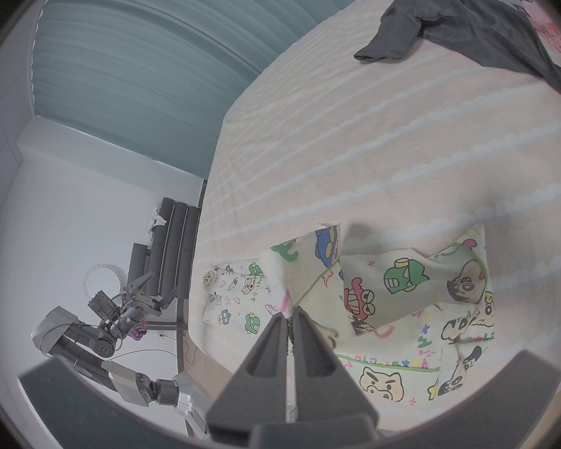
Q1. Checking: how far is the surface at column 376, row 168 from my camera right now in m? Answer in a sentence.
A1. The depth is 0.23 m.

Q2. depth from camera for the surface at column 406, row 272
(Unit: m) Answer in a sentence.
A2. The camera is 0.16 m from the surface at column 406, row 272.

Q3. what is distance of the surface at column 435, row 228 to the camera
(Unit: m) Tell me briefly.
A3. About 0.15 m.

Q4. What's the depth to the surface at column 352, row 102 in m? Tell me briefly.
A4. 0.29 m, roughly.

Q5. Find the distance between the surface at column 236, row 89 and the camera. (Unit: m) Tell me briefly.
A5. Around 1.23 m.

